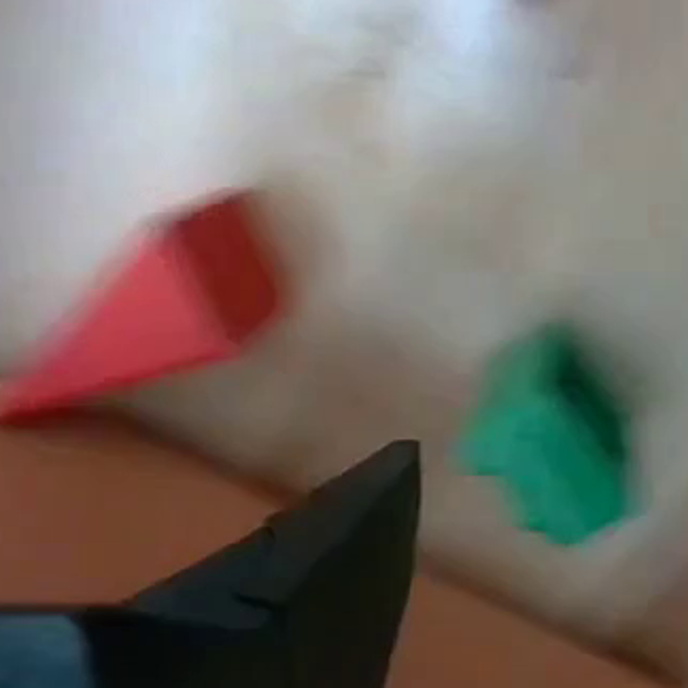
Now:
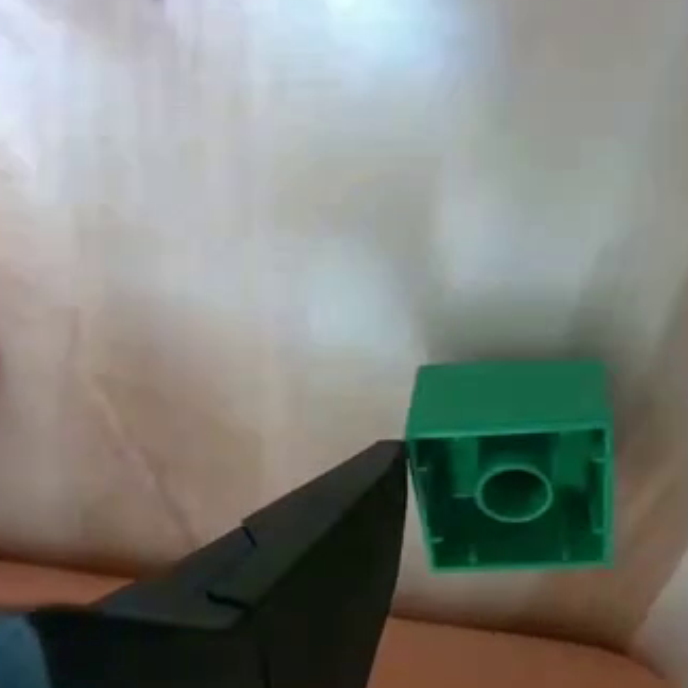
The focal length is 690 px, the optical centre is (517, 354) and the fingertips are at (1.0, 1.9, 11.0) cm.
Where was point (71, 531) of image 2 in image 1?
[268, 459]
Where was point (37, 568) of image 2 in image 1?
[225, 482]
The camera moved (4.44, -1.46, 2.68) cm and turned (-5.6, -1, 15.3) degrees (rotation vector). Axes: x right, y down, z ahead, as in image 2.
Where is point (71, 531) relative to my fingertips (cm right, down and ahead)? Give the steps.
Same point in image 1: (268, 459)
Lens distortion: small
Without the rotation = (268, 459) rotated by (5.6, 1, -15.3) degrees = (312, 450)
Disparity in x = 312 − 71 = 241 px
Pixels from centre = 312 − 517 = -205 px
Depth = (focal length × move right − pixels from centre × move ahead) / disparity = (690 × 4.44 − (-205) × 2.68) / 241 = (3063.6 − (-549.4)) / 241 = 3613 / 241 = 15.0 cm
Right of the camera = (x − centre x) × depth / focal length = (71 − 517) × 15.0 / 690 = -9.7 cm
Down from the camera = (y − centre y) × depth / focal length = (531 − 354) × 15.0 / 690 = 3.8 cm
Offset = (right, down, depth) − fingertips = (-9.7, 3.8, 15.0) − (1.0, 1.9, 11.0) = (-10.7, 1.9, 4.0) cm
Between the fingers? no
